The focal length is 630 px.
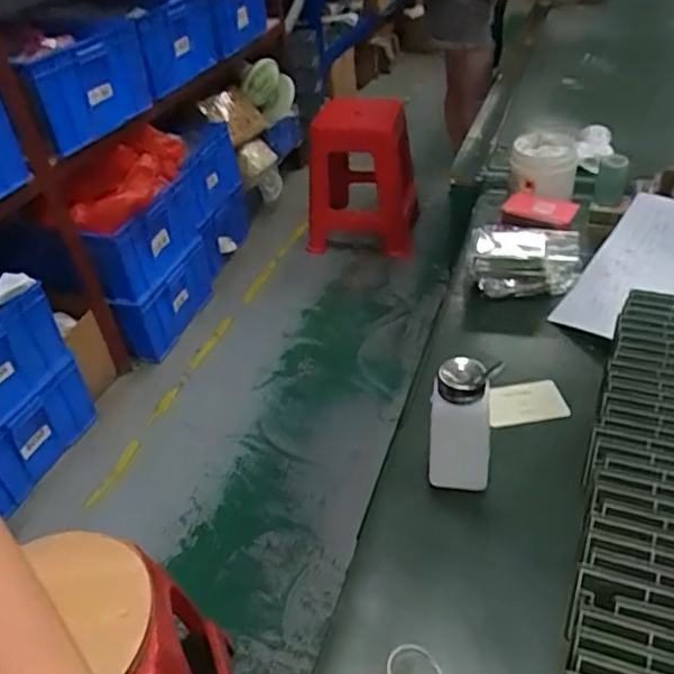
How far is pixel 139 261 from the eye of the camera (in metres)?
1.829

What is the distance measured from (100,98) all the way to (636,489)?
1.678m

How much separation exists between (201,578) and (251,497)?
222 millimetres

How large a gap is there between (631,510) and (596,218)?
25.15 inches

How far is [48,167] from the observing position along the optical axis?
4.932 feet

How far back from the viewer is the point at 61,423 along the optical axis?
1690 mm

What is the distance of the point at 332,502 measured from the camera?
1477 mm

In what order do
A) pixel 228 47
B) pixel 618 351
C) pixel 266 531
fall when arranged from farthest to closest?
pixel 228 47, pixel 266 531, pixel 618 351

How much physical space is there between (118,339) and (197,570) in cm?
78.0

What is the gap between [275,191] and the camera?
2.687 metres

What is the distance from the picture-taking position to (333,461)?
5.181 ft

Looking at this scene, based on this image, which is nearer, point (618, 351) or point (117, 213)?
point (618, 351)

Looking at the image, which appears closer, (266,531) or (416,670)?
(416,670)

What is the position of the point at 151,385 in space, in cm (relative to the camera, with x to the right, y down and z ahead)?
(-55.6, 14.5, 191.6)

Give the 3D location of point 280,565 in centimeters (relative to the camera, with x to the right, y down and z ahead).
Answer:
(-12.2, 49.8, 138.4)

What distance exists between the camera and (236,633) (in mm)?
1262

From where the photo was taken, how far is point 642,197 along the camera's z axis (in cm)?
80.1

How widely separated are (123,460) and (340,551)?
694 millimetres

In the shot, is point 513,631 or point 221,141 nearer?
point 513,631

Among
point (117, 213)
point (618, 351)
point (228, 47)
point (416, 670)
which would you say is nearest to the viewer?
point (416, 670)

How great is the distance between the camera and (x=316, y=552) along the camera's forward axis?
4.570ft

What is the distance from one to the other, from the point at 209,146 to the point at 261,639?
1.750 metres

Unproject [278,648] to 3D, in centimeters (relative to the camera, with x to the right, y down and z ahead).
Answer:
(-11.3, 60.6, 123.7)
